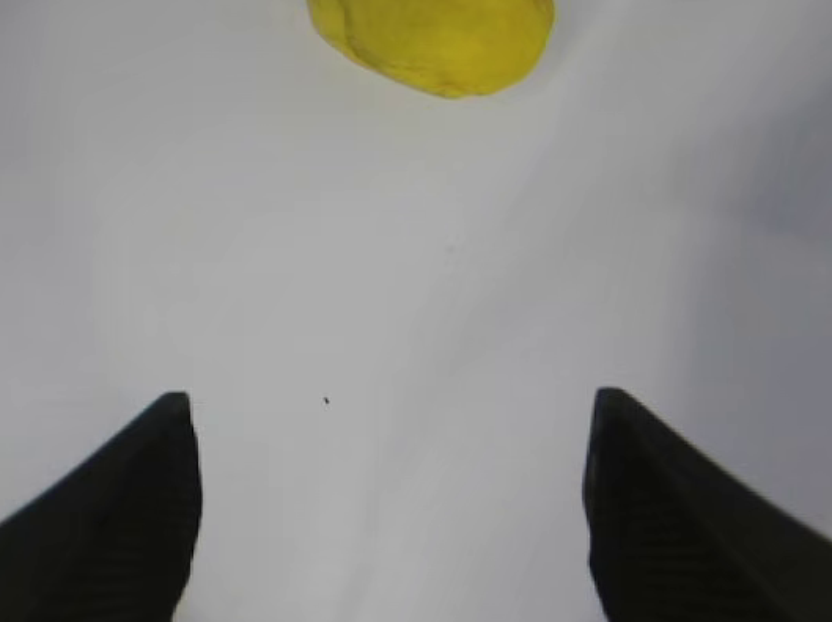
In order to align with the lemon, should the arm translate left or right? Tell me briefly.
It's right for the lemon.
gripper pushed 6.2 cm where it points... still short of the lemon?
yep
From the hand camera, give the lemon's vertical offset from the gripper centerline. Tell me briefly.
Move 5.5 cm up.
